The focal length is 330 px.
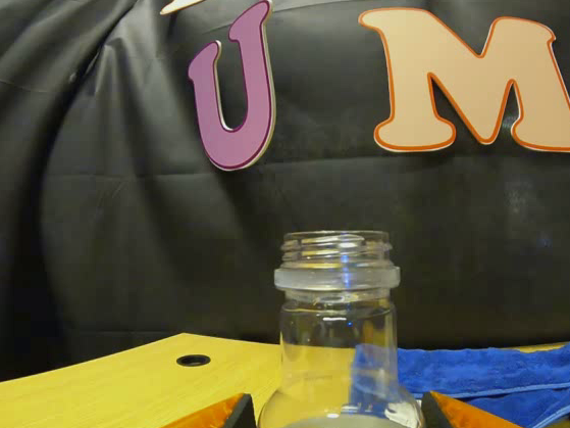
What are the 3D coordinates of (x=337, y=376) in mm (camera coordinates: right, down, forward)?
(14, 56, 87)

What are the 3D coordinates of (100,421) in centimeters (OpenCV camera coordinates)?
(-20.5, 22.4, 23.0)

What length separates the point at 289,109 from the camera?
1.724 ft

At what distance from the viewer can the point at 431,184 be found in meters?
0.44

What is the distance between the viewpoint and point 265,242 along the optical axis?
1.764 ft

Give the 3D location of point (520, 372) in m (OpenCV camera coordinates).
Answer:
(0.219, 0.165, 0.212)

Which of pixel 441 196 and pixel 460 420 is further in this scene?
pixel 441 196

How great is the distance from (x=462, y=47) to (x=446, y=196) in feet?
0.95

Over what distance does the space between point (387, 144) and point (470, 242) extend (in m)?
0.20

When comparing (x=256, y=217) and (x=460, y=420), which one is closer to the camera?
(x=460, y=420)

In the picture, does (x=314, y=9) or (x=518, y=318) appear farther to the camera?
(x=314, y=9)

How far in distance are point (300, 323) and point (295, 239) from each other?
2.9cm

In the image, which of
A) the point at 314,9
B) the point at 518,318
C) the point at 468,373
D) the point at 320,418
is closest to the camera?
the point at 320,418

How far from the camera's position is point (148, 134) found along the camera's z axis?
65.0cm

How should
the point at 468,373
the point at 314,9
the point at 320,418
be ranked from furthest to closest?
the point at 314,9
the point at 468,373
the point at 320,418

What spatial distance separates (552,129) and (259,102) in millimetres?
464

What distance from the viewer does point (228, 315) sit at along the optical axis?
21.91 inches

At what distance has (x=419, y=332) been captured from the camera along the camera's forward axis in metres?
0.43

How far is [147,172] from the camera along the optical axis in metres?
0.64

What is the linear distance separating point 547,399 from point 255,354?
0.41 metres

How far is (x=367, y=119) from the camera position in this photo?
0.47 metres

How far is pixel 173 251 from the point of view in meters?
0.60

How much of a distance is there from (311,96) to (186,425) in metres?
0.52
